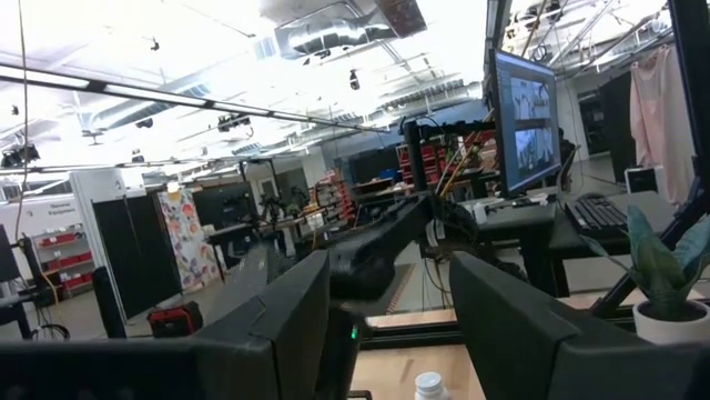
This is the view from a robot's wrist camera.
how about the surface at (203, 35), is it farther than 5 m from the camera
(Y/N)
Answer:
N.
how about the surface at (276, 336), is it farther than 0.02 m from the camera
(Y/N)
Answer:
Y.
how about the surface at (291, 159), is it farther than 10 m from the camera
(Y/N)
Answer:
N.
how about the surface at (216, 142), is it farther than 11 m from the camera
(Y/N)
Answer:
N.
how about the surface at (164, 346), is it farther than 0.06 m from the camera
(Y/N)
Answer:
N.
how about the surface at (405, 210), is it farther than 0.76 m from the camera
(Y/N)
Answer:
N.
